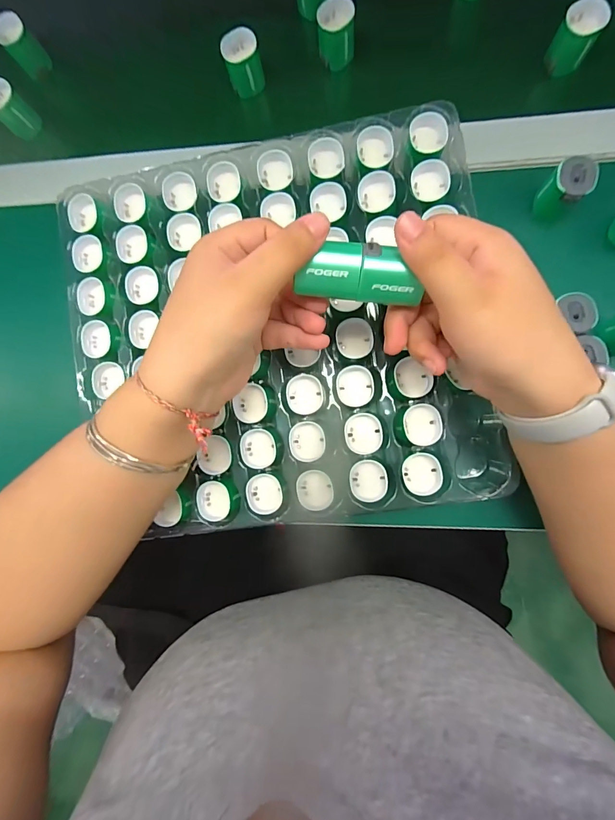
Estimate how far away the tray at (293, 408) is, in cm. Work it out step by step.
Opposite edges: (67, 270), (474, 203)
Physical size: about 32.8 cm
Apparent size = sqrt((474 - 67)^2 + (270 - 203)^2) = 412 px
Focal length: about 370 px
Distance = focal length * physical size / apparent size = 370 * 32.8 / 412 = 29.5 cm
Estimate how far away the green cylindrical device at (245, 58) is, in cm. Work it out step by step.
Opposite edges: (235, 27), (250, 98)
Physical size: about 6.4 cm
Apparent size = sqrt((250 - 235)^2 + (98 - 27)^2) = 73 px
Distance = focal length * physical size / apparent size = 370 * 6.4 / 73 = 32.4 cm
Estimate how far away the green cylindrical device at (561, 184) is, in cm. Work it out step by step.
Opposite edges: (531, 212), (597, 161)
Physical size: about 6.4 cm
Apparent size = sqrt((597 - 531)^2 + (212 - 161)^2) = 83 px
Distance = focal length * physical size / apparent size = 370 * 6.4 / 83 = 28.5 cm
